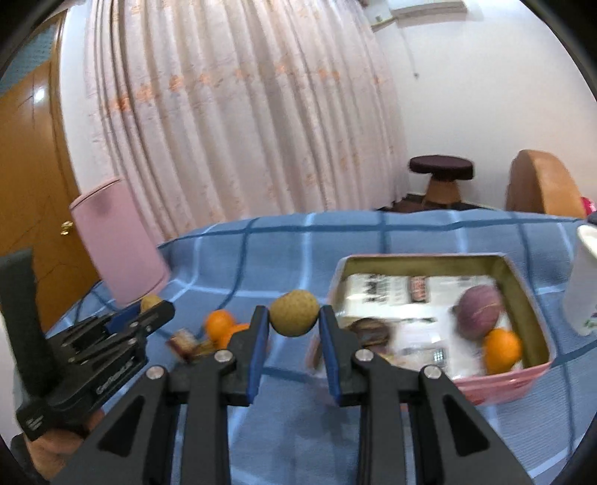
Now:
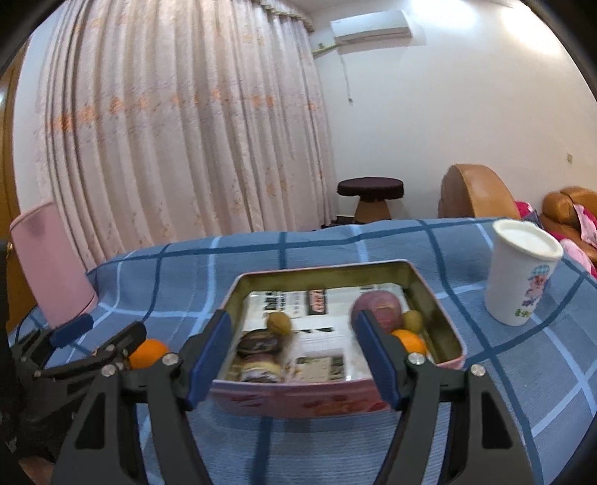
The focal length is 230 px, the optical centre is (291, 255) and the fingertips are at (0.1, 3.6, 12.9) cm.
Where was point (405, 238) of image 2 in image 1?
[498, 230]
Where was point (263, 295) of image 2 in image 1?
[365, 278]
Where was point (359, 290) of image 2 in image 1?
[456, 281]
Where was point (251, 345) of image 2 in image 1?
[365, 336]
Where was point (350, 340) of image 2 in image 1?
[453, 333]
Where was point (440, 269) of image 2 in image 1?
[528, 267]
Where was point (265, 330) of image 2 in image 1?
[375, 318]
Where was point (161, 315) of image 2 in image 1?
[248, 295]
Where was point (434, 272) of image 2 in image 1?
[523, 270]
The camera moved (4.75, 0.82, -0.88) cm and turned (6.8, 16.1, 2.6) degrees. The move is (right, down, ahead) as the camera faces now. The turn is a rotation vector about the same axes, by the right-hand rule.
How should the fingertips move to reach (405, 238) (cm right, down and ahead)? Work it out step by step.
Match in image 1: (498, 230)
Lens distortion: too large to triangulate
Estimated depth ≈ 27.8 cm
Right of the camera ≈ 15.1 cm
Down from the camera ≈ -2.3 cm
Offset = (right, down, depth) − fingertips = (15.1, -2.3, 27.8) − (0.1, 3.6, 12.9) = (15.0, -5.9, 14.9) cm
Between the fingers? no
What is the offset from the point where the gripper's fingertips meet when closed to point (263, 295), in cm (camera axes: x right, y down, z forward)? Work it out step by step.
Match in image 1: (365, 278)
Lens distortion: too large to triangulate
Estimated depth ≈ 27.5 cm
Right of the camera = (x − centre x) × depth ÷ focal length = (263 − 291) × 27.5 ÷ 230 = -3.3 cm
Down from the camera = (y − centre y) × depth ÷ focal length = (295 − 255) × 27.5 ÷ 230 = 4.8 cm
Offset = (right, down, depth) − fingertips = (-3.3, 4.8, 27.5) − (0.1, 3.6, 12.9) = (-3.4, 1.2, 14.6) cm
Between the fingers? no
